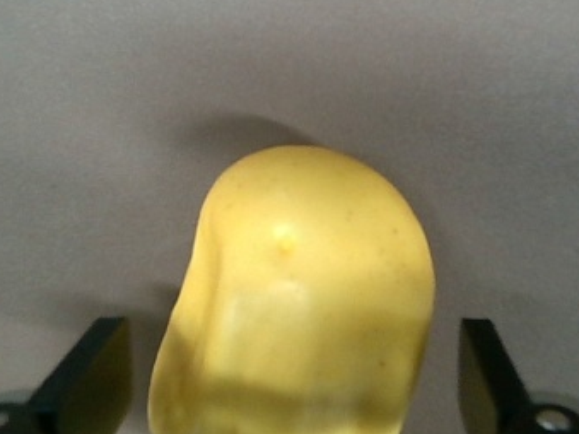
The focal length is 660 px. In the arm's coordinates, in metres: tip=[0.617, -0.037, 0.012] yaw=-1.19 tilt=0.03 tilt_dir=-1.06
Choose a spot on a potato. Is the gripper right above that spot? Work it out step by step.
Potato: at (298, 337)
Where the gripper would land: (295, 370)
Offset right in the picture ≈ 0.003 m
Offset up in the picture ≈ 0.027 m
Picture right, in the arm's axes = (cos(yaw), sin(yaw)) = (cos(-1.19), sin(-1.19)) = (0.372, -0.928)
Picture up, in the arm's axes = (-sin(yaw), cos(yaw)) = (0.928, 0.372)
Move = offset right × picture right + offset up × picture up = 0.003 × (0.372, -0.928) + 0.027 × (0.928, 0.372) = (0.026, 0.007) m
New position = tip + move = (0.617, -0.037) + (0.026, 0.007) = (0.643, -0.030) m
Length of the move = √(0.026² + 0.007²) = 0.027 m
Lined up (within 0.02 m)? 0.027 ≥ 0.02, so no
